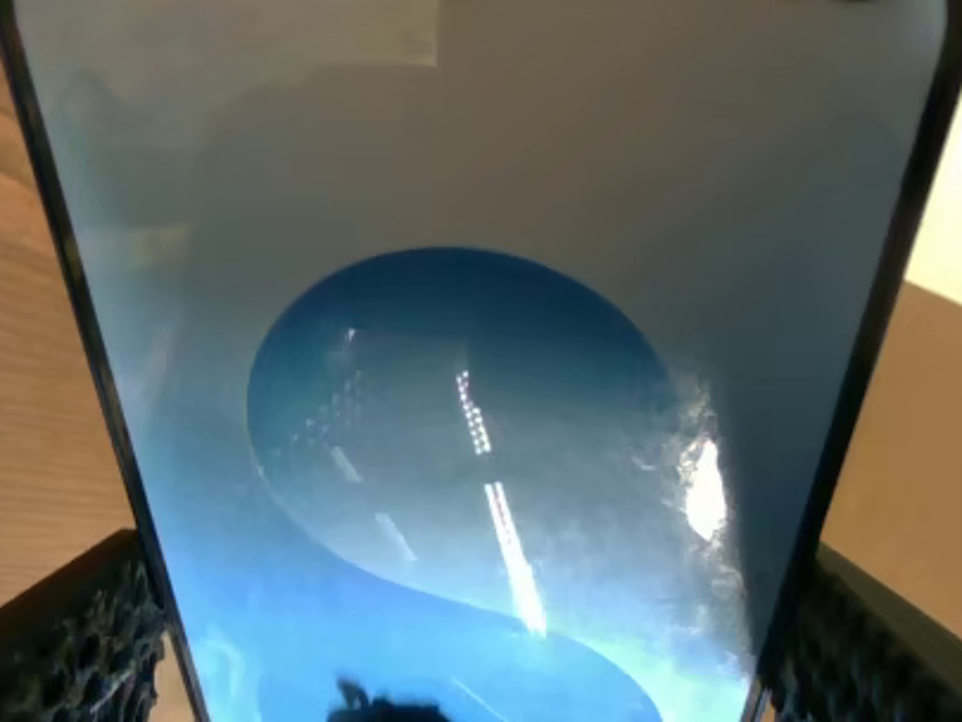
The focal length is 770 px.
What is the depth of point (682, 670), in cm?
8.9
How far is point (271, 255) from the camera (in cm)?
7.0
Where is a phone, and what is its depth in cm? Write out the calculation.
Location: (483, 148)
Opposite edges: (74, 309), (889, 309)
Apparent size = 889 - 74 = 815 px
Real size ≈ 7.5 cm
Depth = focal length * real size / apparent size = 770 * 7.5 / 815 = 7.1 cm
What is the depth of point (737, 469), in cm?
7.7
